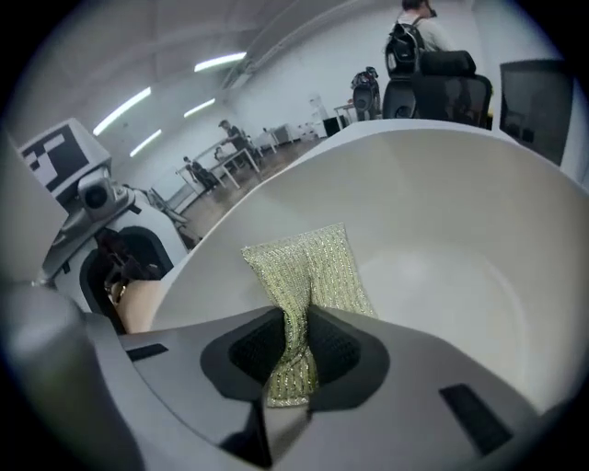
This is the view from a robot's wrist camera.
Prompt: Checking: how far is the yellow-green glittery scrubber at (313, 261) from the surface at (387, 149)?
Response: approximately 12.2 centimetres

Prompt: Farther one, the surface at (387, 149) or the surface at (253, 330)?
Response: the surface at (387, 149)

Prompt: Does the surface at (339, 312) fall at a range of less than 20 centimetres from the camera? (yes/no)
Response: yes

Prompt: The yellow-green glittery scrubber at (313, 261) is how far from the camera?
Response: approximately 12.0 centimetres

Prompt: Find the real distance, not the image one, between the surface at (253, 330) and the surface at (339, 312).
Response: approximately 5.9 centimetres

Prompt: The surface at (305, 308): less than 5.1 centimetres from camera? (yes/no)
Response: no

